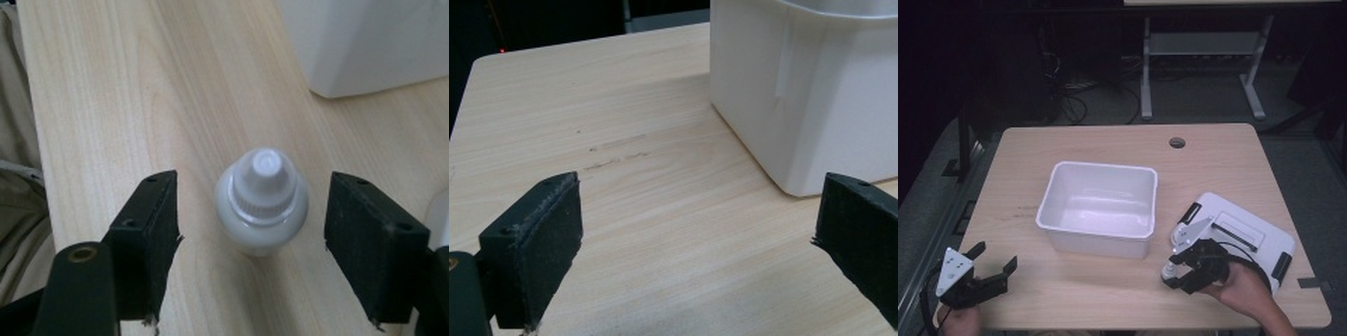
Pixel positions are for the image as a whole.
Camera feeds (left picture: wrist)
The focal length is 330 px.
The small white plastic dropper bottle at (260, 201) lies at roughly 0.09 m from the camera.
From the lens, the pale wooden table at (130, 89) is about 0.18 m away.
The z-distance from the camera to pixel (203, 126) is 0.17 m.
Along the camera's viewing axis, pixel (385, 42) is 0.12 m out.
The real-world distance between the small white plastic dropper bottle at (260, 201) and the pale wooden table at (130, 89) is approximately 0.12 m.
Pixel (119, 12) has a depth from the camera of 0.20 m.
